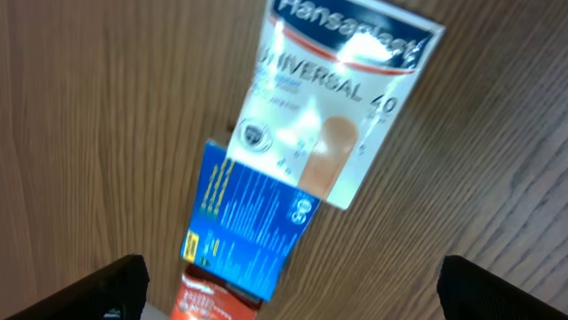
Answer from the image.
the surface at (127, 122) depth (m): 0.254
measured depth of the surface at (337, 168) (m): 0.171
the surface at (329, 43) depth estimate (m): 0.143
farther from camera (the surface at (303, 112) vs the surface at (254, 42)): surface at (254, 42)
